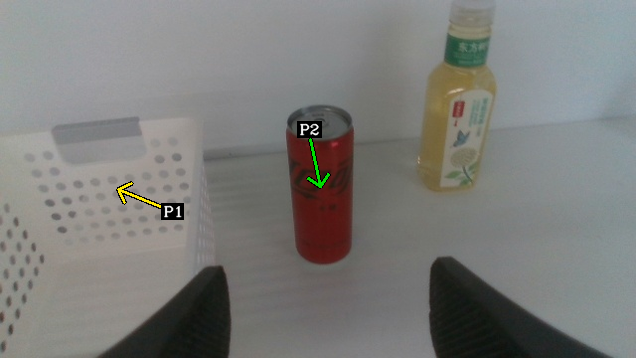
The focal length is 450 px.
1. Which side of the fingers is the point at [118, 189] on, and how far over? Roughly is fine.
0.18m left
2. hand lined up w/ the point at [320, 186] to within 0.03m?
no
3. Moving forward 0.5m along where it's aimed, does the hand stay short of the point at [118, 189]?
no
